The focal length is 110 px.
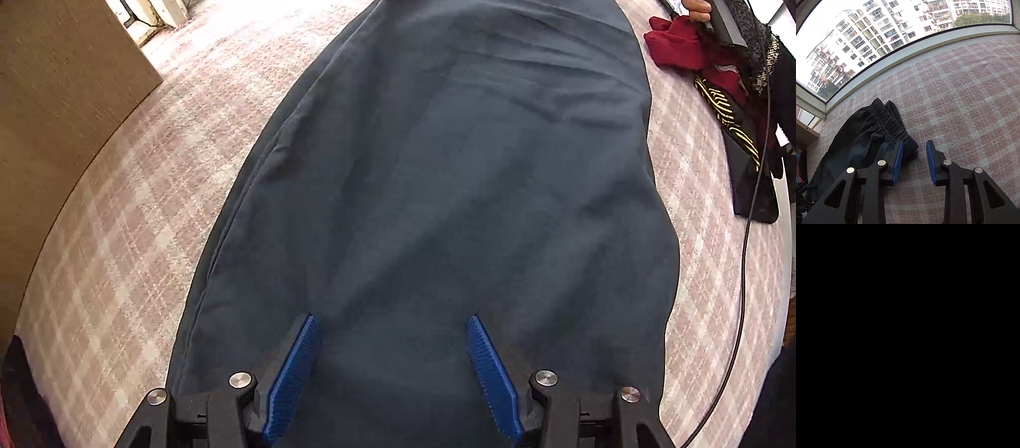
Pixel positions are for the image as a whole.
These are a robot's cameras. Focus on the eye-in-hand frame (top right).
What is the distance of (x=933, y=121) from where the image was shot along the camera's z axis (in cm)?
16.8

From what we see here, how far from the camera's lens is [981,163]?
0.108 m

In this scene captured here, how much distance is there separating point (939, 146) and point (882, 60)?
0.994 feet

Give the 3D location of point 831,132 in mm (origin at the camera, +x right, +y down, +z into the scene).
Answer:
(-284, 72, 307)

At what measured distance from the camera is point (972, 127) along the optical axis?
13.5 cm

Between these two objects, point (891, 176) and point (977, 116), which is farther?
point (977, 116)

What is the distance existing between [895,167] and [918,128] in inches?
4.12

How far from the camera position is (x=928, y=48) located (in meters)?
0.259

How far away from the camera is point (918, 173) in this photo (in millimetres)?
140

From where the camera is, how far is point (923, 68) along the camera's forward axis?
237mm

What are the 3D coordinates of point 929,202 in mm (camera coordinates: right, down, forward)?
(29, 134, 111)

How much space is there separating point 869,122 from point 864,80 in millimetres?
179

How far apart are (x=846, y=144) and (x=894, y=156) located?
21.0cm

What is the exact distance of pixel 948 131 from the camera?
150 millimetres

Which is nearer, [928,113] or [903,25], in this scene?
[928,113]

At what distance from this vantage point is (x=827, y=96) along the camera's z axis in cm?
37.1

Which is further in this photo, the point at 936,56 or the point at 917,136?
the point at 936,56
